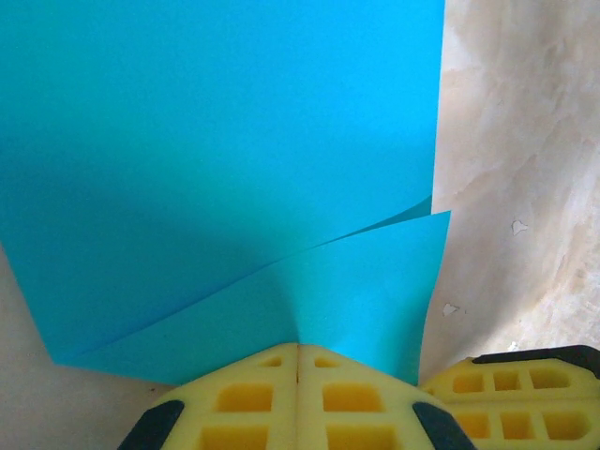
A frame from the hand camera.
- gripper tip distance to the sheet at pixel <235, 141> (inches): 2.3
